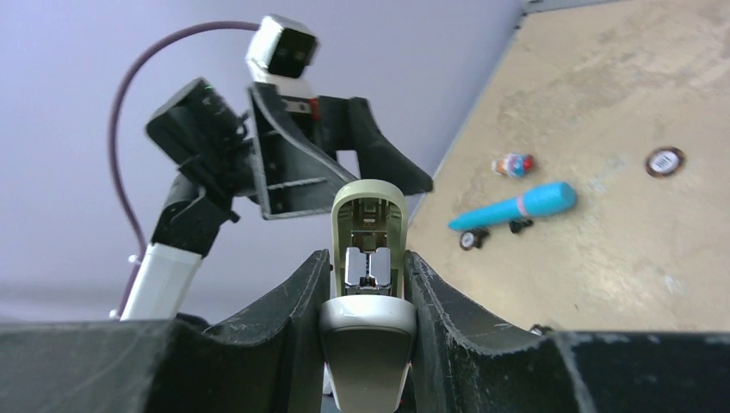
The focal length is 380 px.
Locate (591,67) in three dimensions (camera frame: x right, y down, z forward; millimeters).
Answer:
(346, -227, 582)

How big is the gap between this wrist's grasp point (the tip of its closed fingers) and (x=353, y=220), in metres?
0.023

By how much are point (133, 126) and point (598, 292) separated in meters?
0.767

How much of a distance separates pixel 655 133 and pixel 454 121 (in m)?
0.440

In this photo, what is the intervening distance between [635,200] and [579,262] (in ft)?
0.335

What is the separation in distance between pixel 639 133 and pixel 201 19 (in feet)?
2.258

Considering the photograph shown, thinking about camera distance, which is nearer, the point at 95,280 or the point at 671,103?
the point at 671,103

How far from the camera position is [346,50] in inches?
28.45

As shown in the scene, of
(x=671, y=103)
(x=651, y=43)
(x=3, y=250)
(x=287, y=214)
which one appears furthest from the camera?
(x=3, y=250)

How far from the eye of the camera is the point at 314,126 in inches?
13.19

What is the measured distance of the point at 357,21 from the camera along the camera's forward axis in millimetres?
711

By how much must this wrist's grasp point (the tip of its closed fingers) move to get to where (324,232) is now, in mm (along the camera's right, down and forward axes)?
(-107, 22, 702)

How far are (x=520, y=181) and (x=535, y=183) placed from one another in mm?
33

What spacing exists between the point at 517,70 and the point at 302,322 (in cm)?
77.4

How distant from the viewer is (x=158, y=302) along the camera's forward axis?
41.5 centimetres

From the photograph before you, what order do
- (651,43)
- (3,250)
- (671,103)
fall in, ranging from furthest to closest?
1. (3,250)
2. (651,43)
3. (671,103)

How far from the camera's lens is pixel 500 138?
700 millimetres

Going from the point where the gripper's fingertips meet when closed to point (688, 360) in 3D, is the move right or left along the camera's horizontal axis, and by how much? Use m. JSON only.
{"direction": "right", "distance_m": 0.029}

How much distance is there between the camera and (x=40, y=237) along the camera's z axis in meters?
0.664

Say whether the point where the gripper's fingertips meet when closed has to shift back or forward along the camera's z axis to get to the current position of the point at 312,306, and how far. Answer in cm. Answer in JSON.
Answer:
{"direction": "back", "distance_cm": 5.6}

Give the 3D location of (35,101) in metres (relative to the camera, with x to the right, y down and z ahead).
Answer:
(-0.536, -0.176, 0.589)

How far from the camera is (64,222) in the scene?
0.668 meters

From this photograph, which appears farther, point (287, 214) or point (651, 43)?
point (651, 43)

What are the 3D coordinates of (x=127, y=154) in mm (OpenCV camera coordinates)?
(-438, -103, 665)

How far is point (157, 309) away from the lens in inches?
16.46

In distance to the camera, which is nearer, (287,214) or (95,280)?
(287,214)

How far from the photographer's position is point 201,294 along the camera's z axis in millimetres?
806
